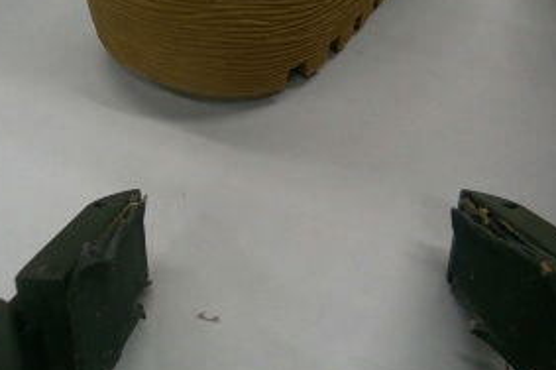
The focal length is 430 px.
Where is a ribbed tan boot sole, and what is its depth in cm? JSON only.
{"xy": [217, 22], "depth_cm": 11.6}
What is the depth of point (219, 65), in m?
0.125
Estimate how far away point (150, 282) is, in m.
0.104
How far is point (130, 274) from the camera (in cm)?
8.1
